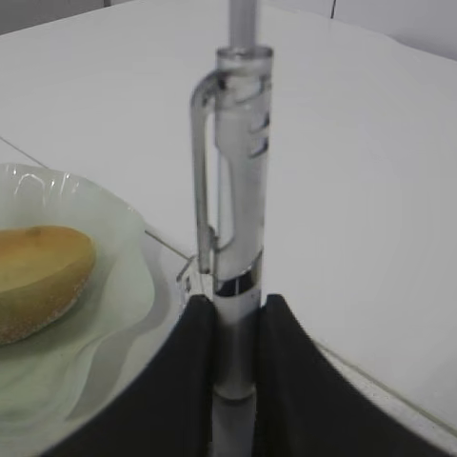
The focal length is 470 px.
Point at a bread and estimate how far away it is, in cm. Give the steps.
Pixel: (2, 285)
Edges: (5, 231), (18, 339)
Size in the image = √((18 − 5)² + (339 − 231)²) = 109 px
Real size ≈ 6.5 cm
Distance = focal length × real size ÷ size in the image = 470 × 6.5 ÷ 109 = 28.0 cm
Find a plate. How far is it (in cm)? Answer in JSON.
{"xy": [4, 392], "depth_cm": 27.3}
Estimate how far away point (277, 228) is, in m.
0.402
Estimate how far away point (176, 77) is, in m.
0.616
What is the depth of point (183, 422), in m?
0.067
